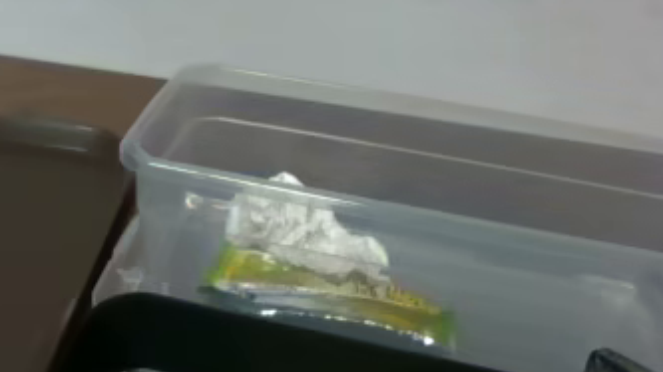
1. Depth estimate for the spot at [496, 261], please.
It's about 404 mm away.
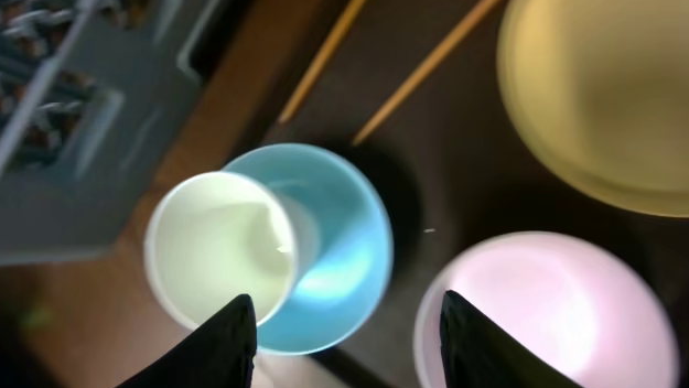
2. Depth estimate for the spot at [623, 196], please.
It's about 211 mm away.
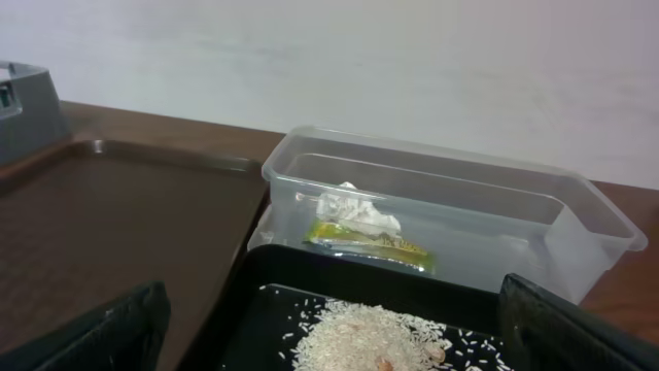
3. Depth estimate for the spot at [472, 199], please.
It's about 380 mm away.
